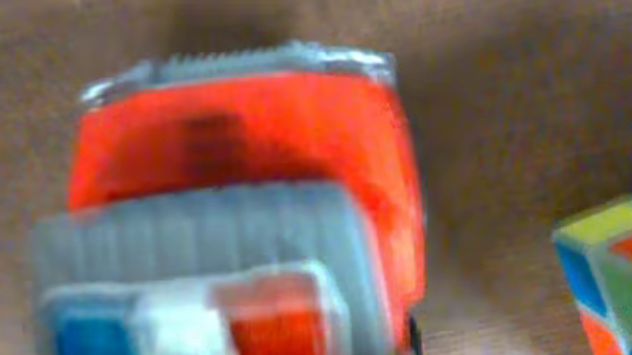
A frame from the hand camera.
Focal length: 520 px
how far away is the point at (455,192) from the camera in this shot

About 124 mm

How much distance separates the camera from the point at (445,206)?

About 125 mm

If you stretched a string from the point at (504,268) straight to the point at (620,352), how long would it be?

About 29 mm

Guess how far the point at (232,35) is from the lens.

About 122 mm

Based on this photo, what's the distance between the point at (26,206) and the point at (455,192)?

About 108 mm

